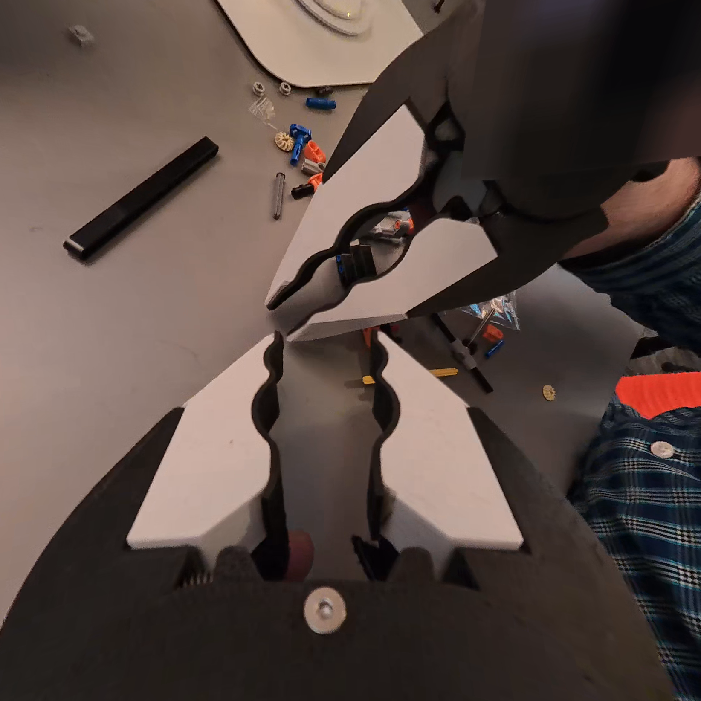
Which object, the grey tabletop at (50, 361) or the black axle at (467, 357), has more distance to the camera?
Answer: black axle
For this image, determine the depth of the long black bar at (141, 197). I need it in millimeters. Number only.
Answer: 165
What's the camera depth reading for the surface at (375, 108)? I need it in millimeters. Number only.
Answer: 136
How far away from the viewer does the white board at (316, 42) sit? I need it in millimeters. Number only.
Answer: 282
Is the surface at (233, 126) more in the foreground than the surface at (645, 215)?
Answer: No
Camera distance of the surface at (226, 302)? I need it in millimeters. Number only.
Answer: 177
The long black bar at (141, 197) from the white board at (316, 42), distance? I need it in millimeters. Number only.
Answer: 216
